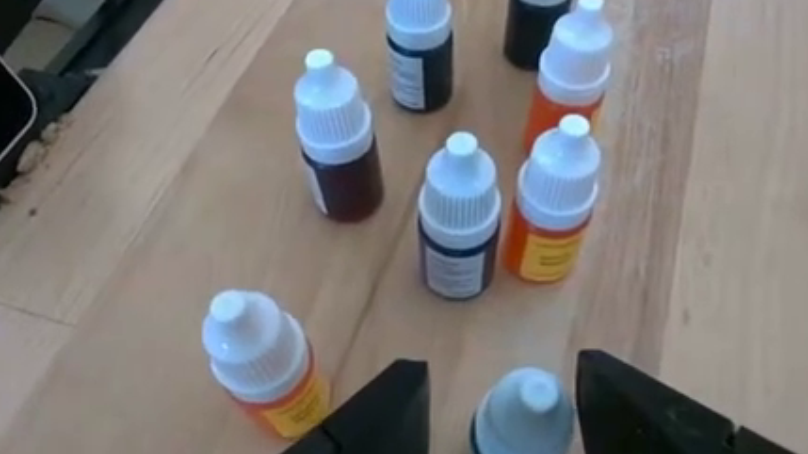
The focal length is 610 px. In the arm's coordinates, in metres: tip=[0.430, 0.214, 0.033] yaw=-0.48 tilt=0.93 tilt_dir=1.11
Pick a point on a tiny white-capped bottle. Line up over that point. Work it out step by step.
Tiny white-capped bottle: at (524, 419)
Spot straight below the gripper: (496, 432)
Error right in the picture ≈ 0.002 m
Error up in the picture ≈ -0.011 m, ignoring height (the point only appears above the landing spot because of the viewpoint)
Picture right, in the arm's axes = (cos(yaw), sin(yaw)) = (cos(-0.48), sin(-0.48)) = (0.887, -0.462)
Picture up, in the arm's axes = (-sin(yaw), cos(yaw)) = (0.462, 0.887)
Move = error right × picture right + error up × picture up = 0.002 × (0.887, -0.462) + (-0.011) × (0.462, 0.887) = (-0.003, -0.011) m
Target = tip + move = (0.430, 0.214) + (-0.003, -0.011) = (0.427, 0.203) m
Length of the move = √((-0.003)² + (-0.011)²) = 0.011 m
Lined up already (within 0.02 m)? 0.011 < 0.02, so yes
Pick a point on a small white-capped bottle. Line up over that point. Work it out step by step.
Small white-capped bottle: at (462, 196)
Spot straight below the gripper: (496, 432)
Error right in the picture ≈ -0.007 m
Error up in the picture ≈ 0.036 m
Picture right, in the arm's axes = (cos(yaw), sin(yaw)) = (cos(-0.48), sin(-0.48)) = (0.887, -0.462)
Picture up, in the arm's axes = (-sin(yaw), cos(yaw)) = (0.462, 0.887)
Move = error right × picture right + error up × picture up = -0.007 × (0.887, -0.462) + 0.036 × (0.462, 0.887) = (0.010, 0.035) m
Target = tip + move = (0.430, 0.214) + (0.010, 0.035) = (0.440, 0.249) m
Length of the move = √(0.010² + 0.035²) = 0.036 m
Lined up already (within 0.02 m)? 0.036 ≥ 0.02, so no
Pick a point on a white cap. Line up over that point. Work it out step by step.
White cap: at (415, 14)
Spot straight below the gripper: (496, 432)
Error right in the picture ≈ -0.018 m
Error up in the picture ≈ 0.098 m
Picture right, in the arm's axes = (cos(yaw), sin(yaw)) = (cos(-0.48), sin(-0.48)) = (0.887, -0.462)
Picture up, in the arm's axes = (-sin(yaw), cos(yaw)) = (0.462, 0.887)
Move = error right × picture right + error up × picture up = -0.018 × (0.887, -0.462) + 0.098 × (0.462, 0.887) = (0.029, 0.095) m
Target = tip + move = (0.430, 0.214) + (0.029, 0.095) = (0.459, 0.309) m
Length of the move = √(0.029² + 0.095²) = 0.099 m
Lined up already (within 0.02 m)? 0.099 ≥ 0.02, so no
